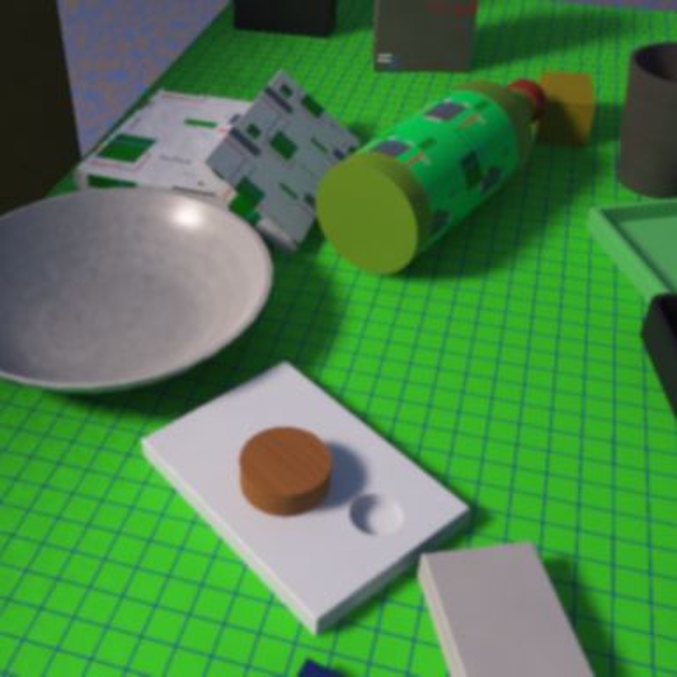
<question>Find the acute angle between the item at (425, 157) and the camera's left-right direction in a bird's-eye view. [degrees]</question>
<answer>54</answer>
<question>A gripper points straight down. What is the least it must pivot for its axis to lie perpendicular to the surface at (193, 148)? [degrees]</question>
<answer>0</answer>
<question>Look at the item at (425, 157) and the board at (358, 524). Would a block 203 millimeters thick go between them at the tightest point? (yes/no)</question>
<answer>no</answer>
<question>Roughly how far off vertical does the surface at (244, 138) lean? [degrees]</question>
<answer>52</answer>
